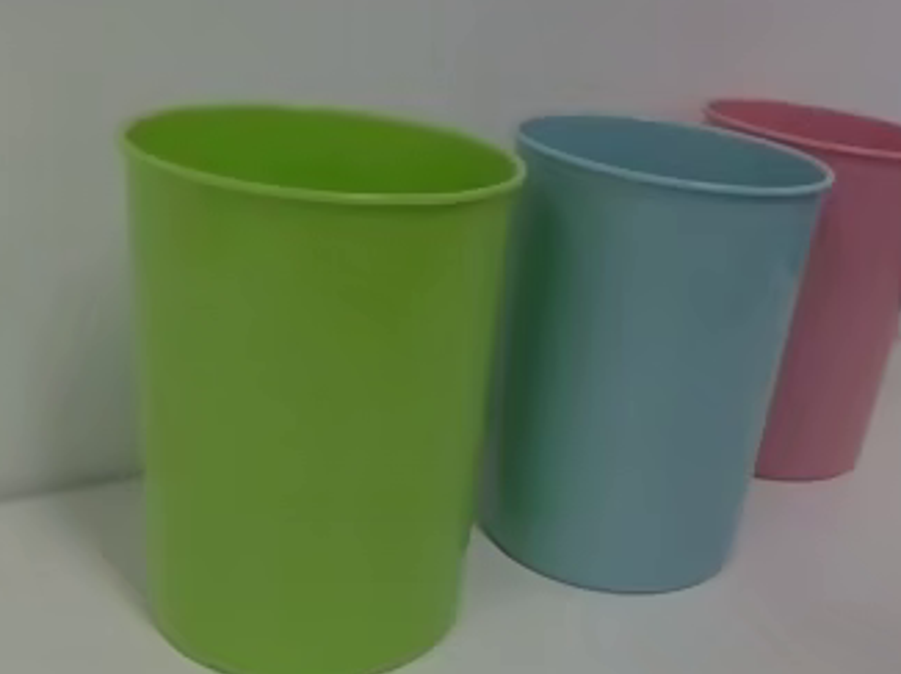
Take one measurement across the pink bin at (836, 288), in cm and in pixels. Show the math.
True size ≈ 20.7 cm
Edge pixels: (822, 110), (869, 424)
Size in pixels = √((869 − 822)² + (424 − 110)²) = 317 px
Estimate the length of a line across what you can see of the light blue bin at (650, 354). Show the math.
True size ≈ 25.8 cm
Edge pixels: (620, 592), (678, 126)
Size in pixels = √((678 − 620)² + (592 − 126)²) = 470 px
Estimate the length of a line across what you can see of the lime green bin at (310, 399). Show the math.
True size ≈ 13.6 cm
Edge pixels: (142, 396), (487, 396)
Size in pixels = 487 − 142 = 345 px
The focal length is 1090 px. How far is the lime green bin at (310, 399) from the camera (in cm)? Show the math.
Distance = focal length × true size / size in pixels = 1090 × 13.6 / 345 = 43.0 cm
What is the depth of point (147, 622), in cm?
47.8
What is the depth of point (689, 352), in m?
0.499
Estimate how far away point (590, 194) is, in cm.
47.4
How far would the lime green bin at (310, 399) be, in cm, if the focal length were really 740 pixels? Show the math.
Distance = focal length × true size / size in pixels = 740 × 13.6 / 345 = 29.2 cm
